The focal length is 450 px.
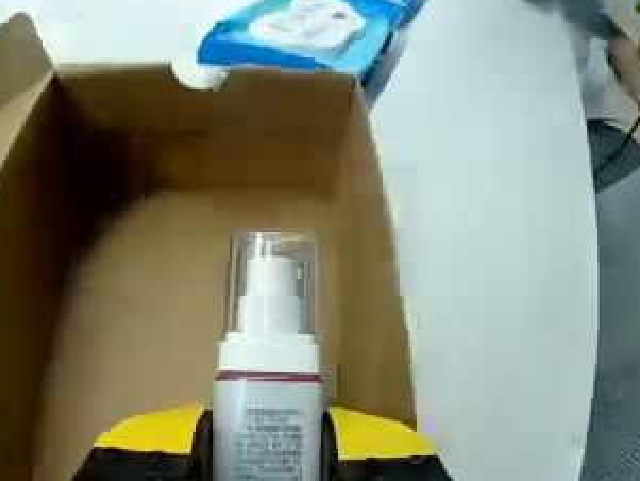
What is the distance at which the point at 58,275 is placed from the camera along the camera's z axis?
0.21 meters

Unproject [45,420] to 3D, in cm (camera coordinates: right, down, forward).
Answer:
(-12.8, 9.1, 17.4)

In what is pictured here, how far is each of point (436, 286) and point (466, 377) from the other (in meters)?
0.06

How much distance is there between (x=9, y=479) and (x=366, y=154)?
214 millimetres

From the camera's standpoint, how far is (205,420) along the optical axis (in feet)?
0.34

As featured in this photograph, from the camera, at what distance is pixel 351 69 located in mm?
306

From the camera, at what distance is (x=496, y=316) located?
0.841 ft

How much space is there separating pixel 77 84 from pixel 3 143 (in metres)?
0.05

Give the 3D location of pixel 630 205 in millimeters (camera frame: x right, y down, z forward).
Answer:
(262, -22, 310)

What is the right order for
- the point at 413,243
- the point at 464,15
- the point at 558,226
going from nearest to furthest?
the point at 413,243, the point at 558,226, the point at 464,15

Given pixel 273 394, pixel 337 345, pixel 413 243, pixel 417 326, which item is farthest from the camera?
pixel 413 243

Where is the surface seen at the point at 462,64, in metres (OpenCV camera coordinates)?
(0.146, -0.170, 0.407)

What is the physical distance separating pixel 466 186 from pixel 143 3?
35.7cm

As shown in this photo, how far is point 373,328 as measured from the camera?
0.17 meters

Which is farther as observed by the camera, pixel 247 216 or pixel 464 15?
pixel 464 15

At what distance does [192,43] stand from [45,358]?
0.29 metres

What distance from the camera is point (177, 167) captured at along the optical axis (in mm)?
242

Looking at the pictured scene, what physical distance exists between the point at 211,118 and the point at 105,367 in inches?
5.38

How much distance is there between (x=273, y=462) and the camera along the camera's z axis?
9.8cm

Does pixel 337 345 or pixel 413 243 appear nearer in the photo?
pixel 337 345

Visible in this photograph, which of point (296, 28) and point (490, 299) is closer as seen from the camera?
point (490, 299)

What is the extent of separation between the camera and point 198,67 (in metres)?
0.34

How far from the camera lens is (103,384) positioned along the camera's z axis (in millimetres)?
192
